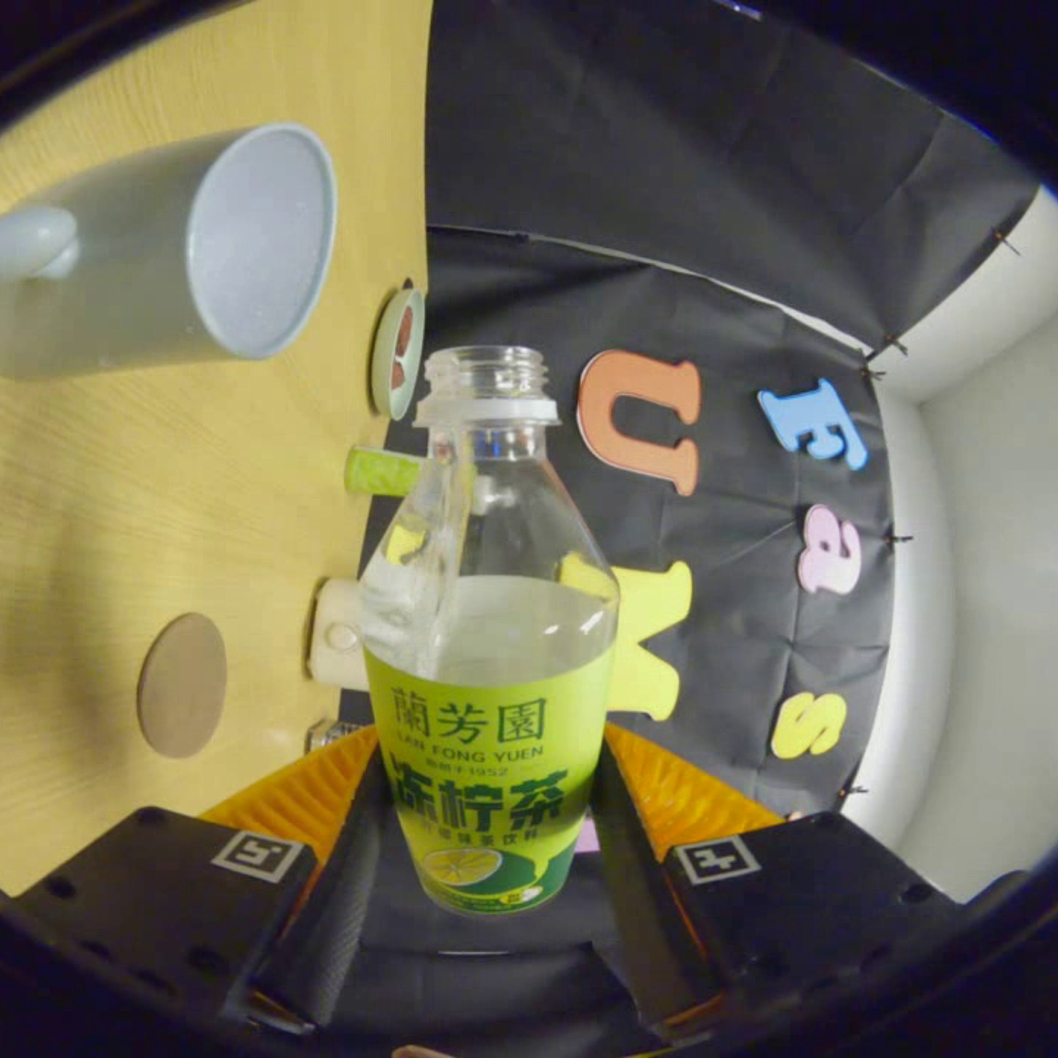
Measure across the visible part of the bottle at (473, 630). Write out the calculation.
True size: about 5.5 cm
Opposite edges: (362, 630), (614, 630)
Apparent size = 614 - 362 = 252 px
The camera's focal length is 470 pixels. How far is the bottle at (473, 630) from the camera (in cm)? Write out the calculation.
Depth = focal length * true size / apparent size = 470 * 5.5 / 252 = 10.3 cm
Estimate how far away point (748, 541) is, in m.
0.897
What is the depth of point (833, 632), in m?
0.915
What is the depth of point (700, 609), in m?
0.861
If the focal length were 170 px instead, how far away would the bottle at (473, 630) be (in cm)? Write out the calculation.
Depth = focal length * true size / apparent size = 170 * 5.5 / 252 = 3.7 cm
